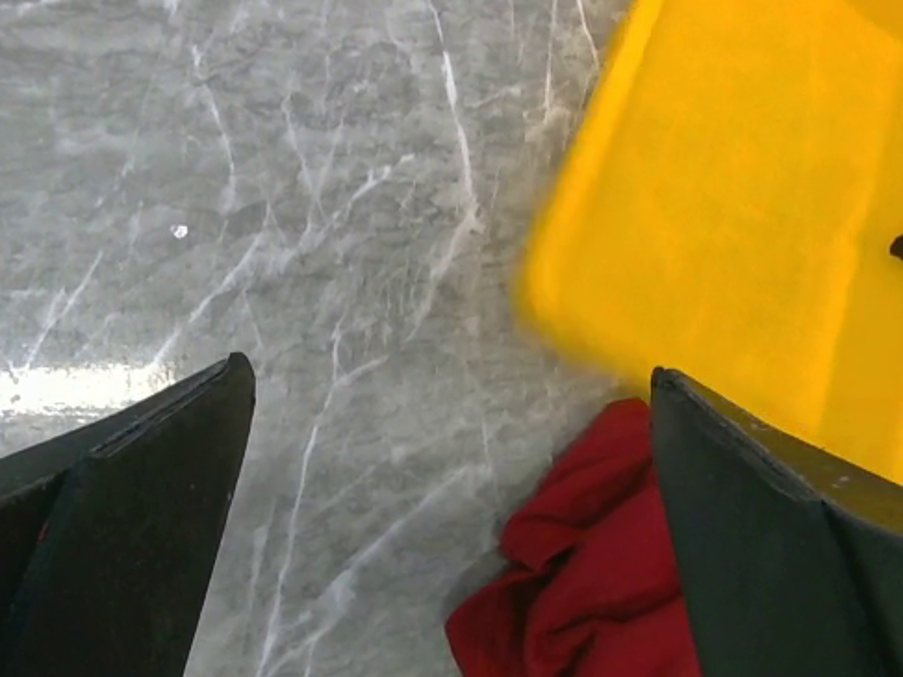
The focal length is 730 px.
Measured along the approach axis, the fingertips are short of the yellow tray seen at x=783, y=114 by 32.8 cm.
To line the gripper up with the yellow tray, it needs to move 20.9 cm to the right.
